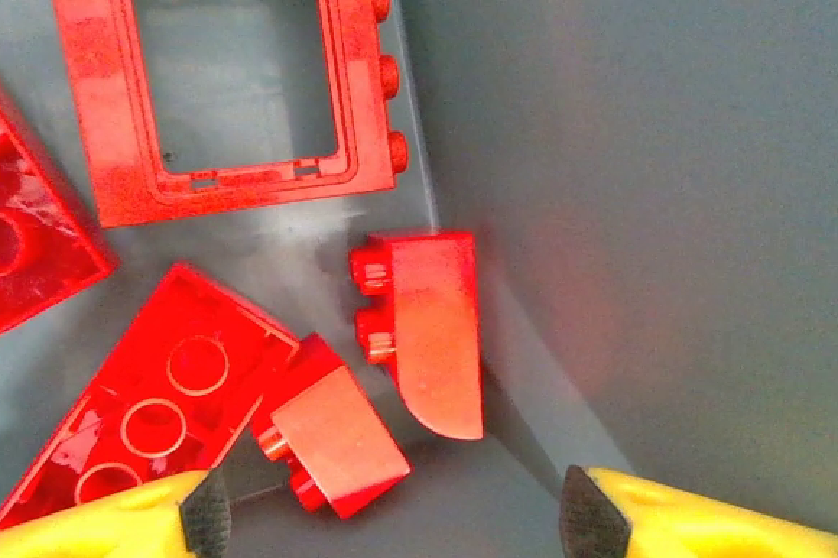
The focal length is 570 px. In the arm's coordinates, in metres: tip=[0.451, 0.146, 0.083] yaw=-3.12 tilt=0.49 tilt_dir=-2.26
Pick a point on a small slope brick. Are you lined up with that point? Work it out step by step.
Small slope brick: at (337, 443)
Spot straight below the gripper: (345, 434)
Error right in the image ≈ -0.002 m
Error up in the image ≈ -0.002 m
Image right, in the arm's axes = (cos(yaw), sin(yaw)) = (cos(-3.12), sin(-3.12)) = (-1.000, -0.022)
Image up, in the arm's axes = (-sin(yaw), cos(yaw)) = (0.022, -1.000)
Move = error right * image right + error up * image up = -0.002 * (-1.000, -0.022) + (-0.002) * (0.022, -1.000) = (0.002, 0.002) m
New position = tip + move = (0.451, 0.146) + (0.002, 0.002) = (0.453, 0.148) m
Length of the move = sqrt(0.002^2 + 0.002^2) = 0.003 m
Lined up (within 0.02 m)? 0.003 < 0.02, so yes
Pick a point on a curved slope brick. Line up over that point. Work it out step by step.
Curved slope brick: at (428, 328)
Spot straight below the gripper: (345, 434)
Error right in the image ≈ 0.020 m
Error up in the image ≈ 0.022 m
Image right, in the arm's axes = (cos(yaw), sin(yaw)) = (cos(-3.12), sin(-3.12)) = (-1.000, -0.022)
Image up, in the arm's axes = (-sin(yaw), cos(yaw)) = (0.022, -1.000)
Move = error right * image right + error up * image up = 0.020 * (-1.000, -0.022) + 0.022 * (0.022, -1.000) = (-0.020, -0.022) m
New position = tip + move = (0.451, 0.146) + (-0.020, -0.022) = (0.431, 0.124) m
Length of the move = sqrt((-0.020)^2 + (-0.022)^2) = 0.030 m
Lined up to begin with (within 0.02 m)? 0.030 >= 0.02, so no
